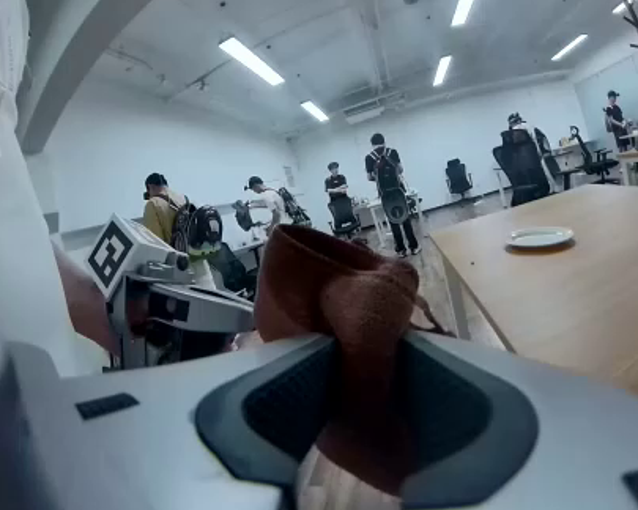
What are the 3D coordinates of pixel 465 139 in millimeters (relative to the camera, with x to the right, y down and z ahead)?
(3467, -2764, 4590)

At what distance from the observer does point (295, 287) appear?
119 millimetres

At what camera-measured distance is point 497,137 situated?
4292 millimetres

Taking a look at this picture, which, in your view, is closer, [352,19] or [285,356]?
[285,356]

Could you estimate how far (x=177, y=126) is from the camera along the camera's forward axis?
3.060m

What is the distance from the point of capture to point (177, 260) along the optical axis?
0.278 meters

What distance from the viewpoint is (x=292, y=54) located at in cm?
297.4

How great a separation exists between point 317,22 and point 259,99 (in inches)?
75.75

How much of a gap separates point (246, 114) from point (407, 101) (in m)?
3.683

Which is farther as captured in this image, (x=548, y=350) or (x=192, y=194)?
(x=192, y=194)

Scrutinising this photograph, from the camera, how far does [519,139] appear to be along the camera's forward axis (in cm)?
151.7

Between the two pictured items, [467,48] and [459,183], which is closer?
[467,48]

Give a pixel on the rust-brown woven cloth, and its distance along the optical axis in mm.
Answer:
(331, 288), 111 mm

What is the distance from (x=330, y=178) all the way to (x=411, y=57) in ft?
10.205

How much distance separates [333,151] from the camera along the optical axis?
571.5 cm

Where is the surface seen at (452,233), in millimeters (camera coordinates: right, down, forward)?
(468, -68, 750)

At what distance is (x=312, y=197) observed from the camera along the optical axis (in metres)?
6.164

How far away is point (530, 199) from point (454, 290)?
4.733 ft
